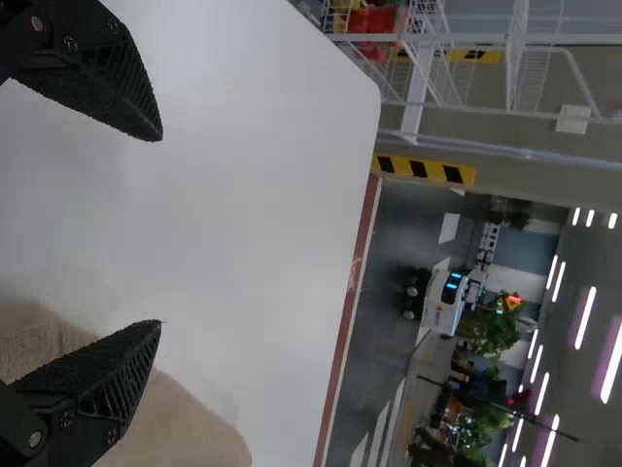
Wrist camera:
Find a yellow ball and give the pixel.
Not in frame
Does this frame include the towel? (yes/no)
Yes
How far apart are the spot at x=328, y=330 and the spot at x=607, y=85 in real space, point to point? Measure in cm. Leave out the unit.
189
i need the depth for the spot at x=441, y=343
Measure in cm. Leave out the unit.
839
